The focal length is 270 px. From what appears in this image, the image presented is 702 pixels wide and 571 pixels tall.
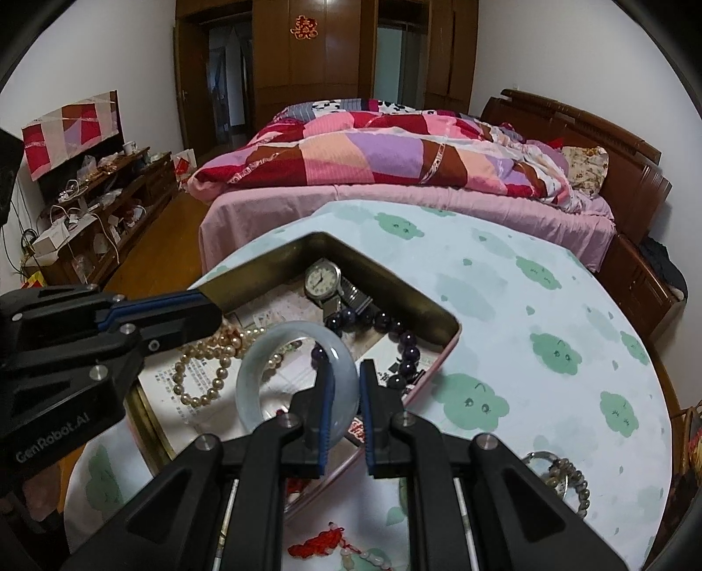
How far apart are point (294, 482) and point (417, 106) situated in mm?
3538

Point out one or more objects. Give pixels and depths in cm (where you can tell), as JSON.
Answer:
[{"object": "pale jade bangle", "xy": [281, 378]}, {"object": "red knotted charm", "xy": [320, 542]}, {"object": "wristwatch", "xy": [322, 279], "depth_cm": 23.4}, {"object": "cloud-print tablecloth", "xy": [526, 308], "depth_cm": 23.6}, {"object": "dark bead bracelet", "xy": [406, 351]}, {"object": "pearl bracelet", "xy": [206, 373]}]

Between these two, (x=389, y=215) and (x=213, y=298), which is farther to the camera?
(x=389, y=215)

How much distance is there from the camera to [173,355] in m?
0.17

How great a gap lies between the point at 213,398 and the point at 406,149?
89.0 centimetres

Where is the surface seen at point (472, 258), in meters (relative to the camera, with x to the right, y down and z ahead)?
(0.153, -0.048, 0.287)

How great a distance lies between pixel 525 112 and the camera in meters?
1.47

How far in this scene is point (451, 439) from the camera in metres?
0.07

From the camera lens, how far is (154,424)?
13.2 centimetres

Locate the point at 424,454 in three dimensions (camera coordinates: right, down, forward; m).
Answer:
(0.023, 0.042, 0.062)

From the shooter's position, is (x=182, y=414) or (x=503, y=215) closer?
(x=182, y=414)

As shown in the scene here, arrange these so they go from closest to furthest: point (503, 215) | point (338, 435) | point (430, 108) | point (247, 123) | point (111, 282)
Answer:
point (338, 435) < point (503, 215) < point (111, 282) < point (430, 108) < point (247, 123)

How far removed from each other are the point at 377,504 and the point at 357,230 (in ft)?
0.91

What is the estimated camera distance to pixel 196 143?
2.64 m

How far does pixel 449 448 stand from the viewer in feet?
0.22

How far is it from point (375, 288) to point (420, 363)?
0.226 ft

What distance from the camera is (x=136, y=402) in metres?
0.14

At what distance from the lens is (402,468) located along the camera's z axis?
0.220 ft
